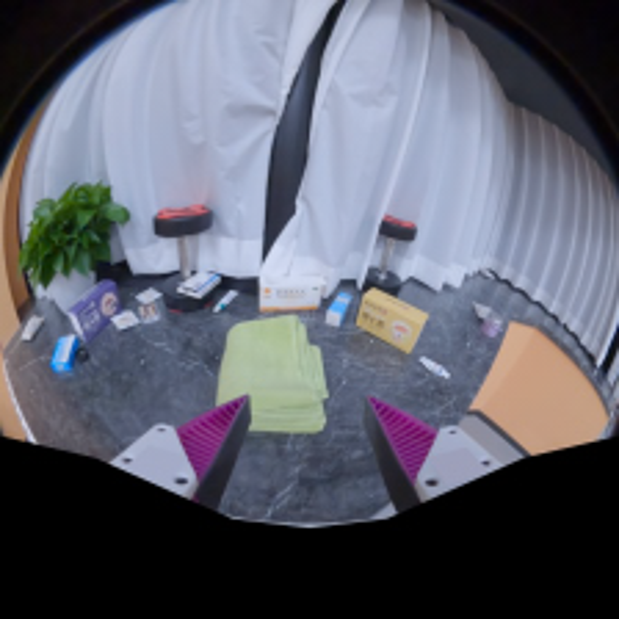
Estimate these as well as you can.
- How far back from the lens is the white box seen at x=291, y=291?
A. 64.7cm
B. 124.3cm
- A
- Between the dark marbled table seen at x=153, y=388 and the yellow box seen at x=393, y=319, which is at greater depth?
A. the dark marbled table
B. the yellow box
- B
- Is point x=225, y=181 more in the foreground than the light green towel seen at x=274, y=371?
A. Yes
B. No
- B
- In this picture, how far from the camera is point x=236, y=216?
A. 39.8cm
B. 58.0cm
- B
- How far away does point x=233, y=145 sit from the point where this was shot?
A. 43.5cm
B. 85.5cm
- A
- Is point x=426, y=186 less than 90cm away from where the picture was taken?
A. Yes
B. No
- A
